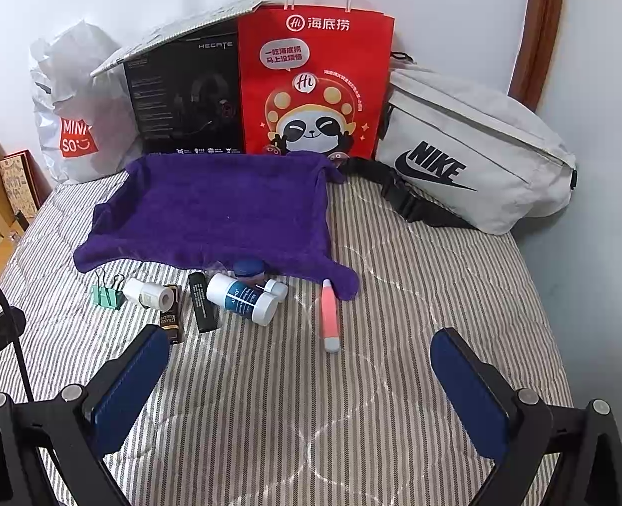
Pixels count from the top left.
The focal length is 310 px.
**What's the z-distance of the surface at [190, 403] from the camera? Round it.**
Somewhere near 27 cm.

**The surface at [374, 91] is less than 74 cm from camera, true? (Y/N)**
Y

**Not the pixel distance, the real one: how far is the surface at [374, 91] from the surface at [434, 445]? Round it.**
That's roughly 49 cm.

